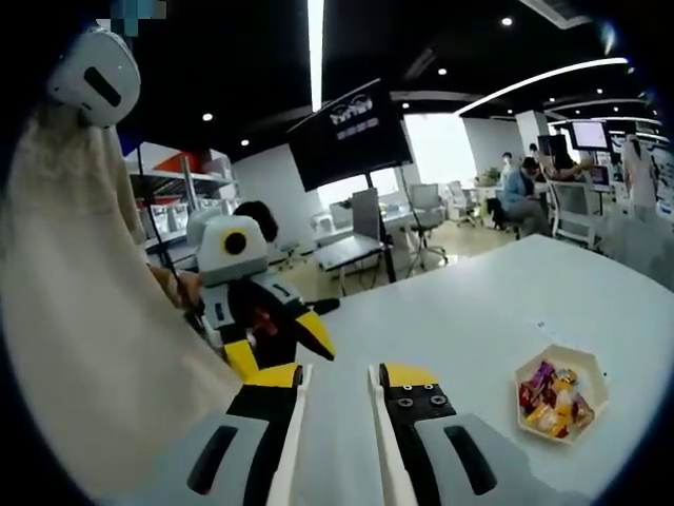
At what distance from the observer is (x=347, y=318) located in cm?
66.8

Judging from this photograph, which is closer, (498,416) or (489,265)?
(498,416)

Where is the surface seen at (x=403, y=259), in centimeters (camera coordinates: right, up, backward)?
(76.8, 0.0, -266.2)

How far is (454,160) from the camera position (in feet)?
14.388

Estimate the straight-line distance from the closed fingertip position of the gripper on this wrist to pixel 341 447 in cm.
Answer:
29.0

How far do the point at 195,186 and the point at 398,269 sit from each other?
2.732 metres

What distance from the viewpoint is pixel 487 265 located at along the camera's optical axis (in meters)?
0.718

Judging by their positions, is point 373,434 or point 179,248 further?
point 179,248

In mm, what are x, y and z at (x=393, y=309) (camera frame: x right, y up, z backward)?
(156, -149, -647)

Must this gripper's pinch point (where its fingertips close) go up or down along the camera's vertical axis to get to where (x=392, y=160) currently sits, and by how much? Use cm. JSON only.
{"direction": "up", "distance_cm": 42.7}

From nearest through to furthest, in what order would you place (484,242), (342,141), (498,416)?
(498,416) → (342,141) → (484,242)

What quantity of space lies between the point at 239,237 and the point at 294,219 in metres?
4.348

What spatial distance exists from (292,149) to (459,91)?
438.9 centimetres

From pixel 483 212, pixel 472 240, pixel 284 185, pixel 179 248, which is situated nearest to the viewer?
pixel 179 248

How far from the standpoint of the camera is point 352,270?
3.253m

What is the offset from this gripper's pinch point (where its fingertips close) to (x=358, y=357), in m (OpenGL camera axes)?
(0.029, -0.175, -0.360)

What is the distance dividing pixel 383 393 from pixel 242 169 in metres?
4.968

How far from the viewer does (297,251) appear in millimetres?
4507

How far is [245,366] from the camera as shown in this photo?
154 millimetres

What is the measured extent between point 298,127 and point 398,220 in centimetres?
151.1

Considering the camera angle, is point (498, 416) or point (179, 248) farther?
point (179, 248)

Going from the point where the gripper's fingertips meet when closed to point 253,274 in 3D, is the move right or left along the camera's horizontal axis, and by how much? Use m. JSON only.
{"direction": "left", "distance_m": 0.105}

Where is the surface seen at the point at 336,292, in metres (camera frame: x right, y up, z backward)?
(-0.058, -0.396, -2.688)

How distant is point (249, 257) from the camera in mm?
213

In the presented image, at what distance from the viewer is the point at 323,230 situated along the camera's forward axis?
262.8 cm

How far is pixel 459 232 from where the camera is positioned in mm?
3658

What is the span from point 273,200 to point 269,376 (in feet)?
15.086
